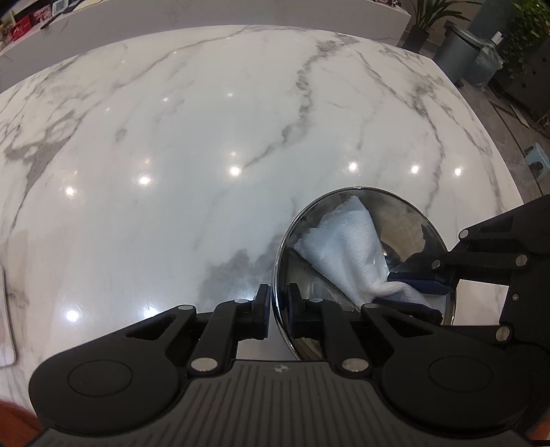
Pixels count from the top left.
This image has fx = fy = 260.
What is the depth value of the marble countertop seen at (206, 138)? 0.243m
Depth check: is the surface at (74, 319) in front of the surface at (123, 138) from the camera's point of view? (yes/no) yes
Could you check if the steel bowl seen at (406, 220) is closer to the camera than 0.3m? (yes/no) yes
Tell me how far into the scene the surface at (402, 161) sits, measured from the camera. 0.276m
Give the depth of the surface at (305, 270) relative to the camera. 0.177m
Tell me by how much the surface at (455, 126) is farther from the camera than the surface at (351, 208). 0.170m
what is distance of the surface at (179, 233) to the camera 0.202m
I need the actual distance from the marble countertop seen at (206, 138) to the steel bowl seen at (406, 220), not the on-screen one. 0.200m
